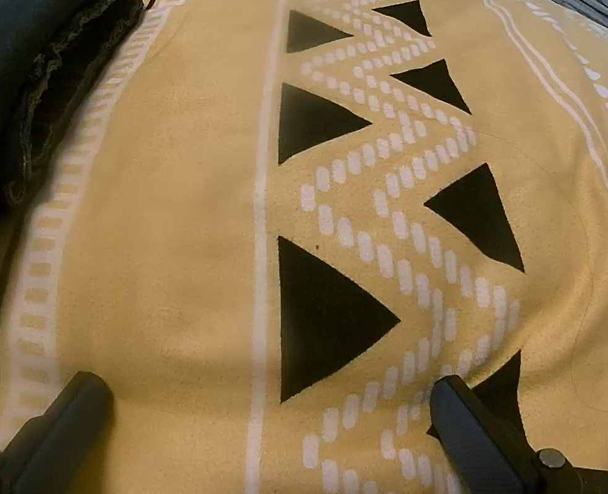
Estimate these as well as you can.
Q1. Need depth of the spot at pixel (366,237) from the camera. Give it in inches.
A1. 4.7 inches

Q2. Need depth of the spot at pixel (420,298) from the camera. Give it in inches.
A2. 4.4 inches

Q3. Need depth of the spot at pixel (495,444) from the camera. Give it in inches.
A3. 2.9 inches

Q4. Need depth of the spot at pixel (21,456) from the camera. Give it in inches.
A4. 2.3 inches

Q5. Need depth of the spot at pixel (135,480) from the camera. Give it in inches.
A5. 3.3 inches

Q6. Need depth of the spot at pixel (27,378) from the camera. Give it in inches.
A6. 3.7 inches

